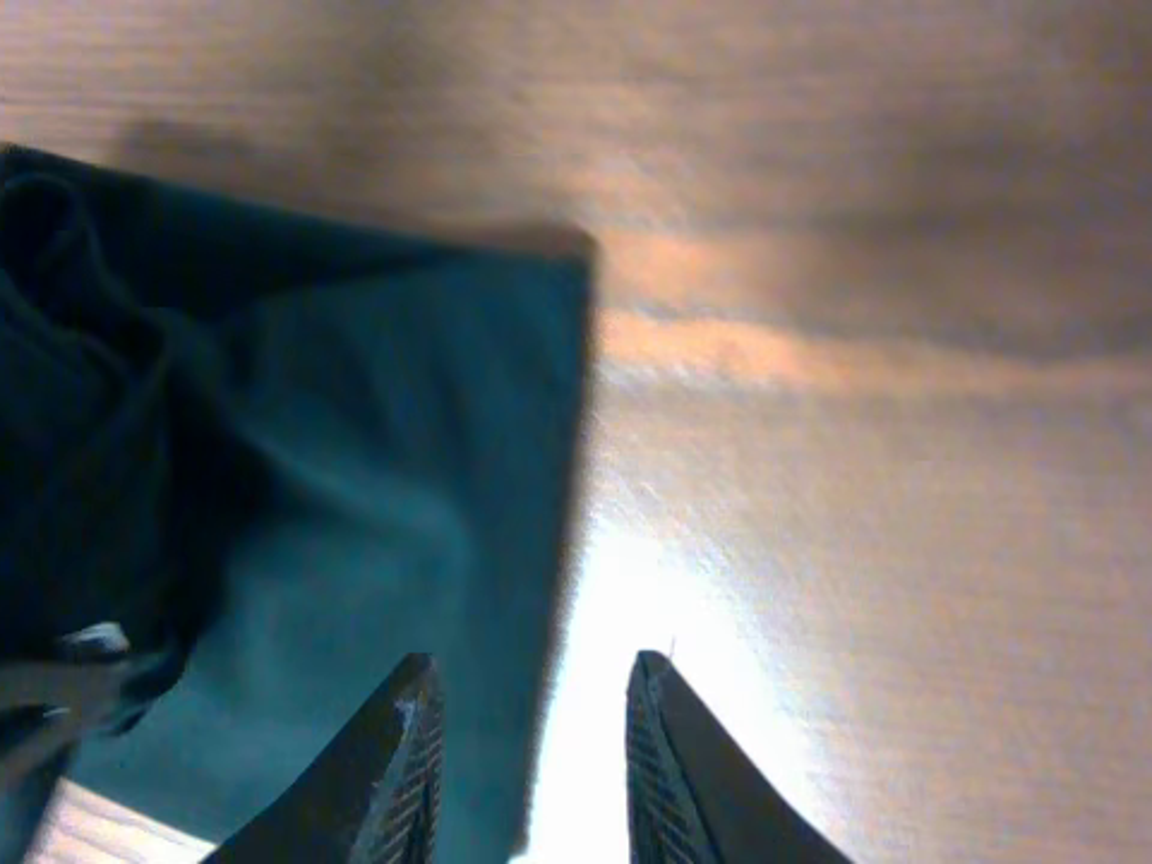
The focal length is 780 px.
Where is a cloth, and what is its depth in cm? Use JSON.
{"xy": [231, 454], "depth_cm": 23.9}
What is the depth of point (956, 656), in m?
0.203
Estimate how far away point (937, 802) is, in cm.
20.4
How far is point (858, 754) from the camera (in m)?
0.209
